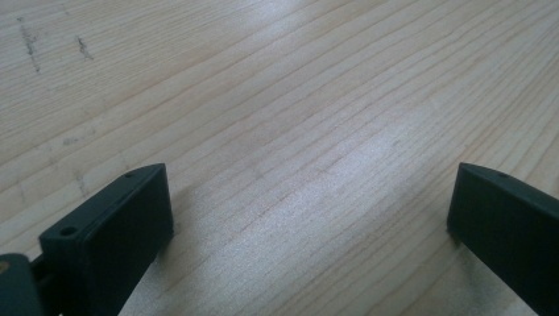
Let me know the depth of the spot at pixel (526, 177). 10.8 centimeters.
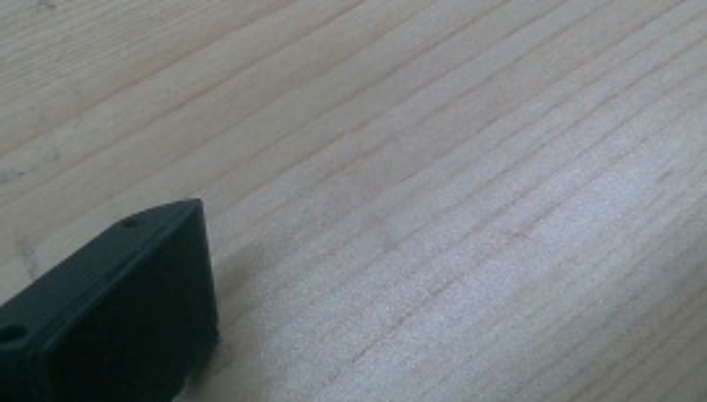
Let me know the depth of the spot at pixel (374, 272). 10.7 centimeters.
